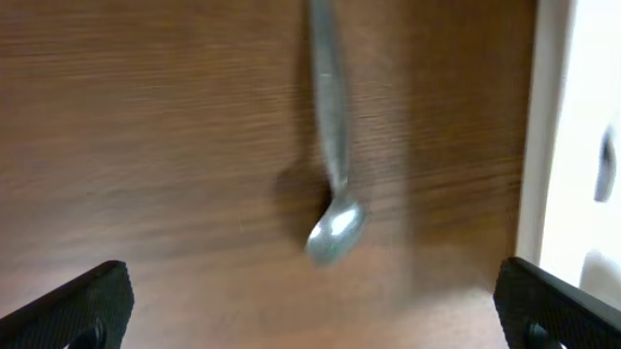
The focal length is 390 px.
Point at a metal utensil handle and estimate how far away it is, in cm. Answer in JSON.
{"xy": [330, 83], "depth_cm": 16.0}
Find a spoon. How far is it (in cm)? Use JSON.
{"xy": [334, 234], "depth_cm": 17.9}
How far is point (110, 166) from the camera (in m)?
0.16
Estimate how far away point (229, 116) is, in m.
0.16
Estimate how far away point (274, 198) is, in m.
0.17
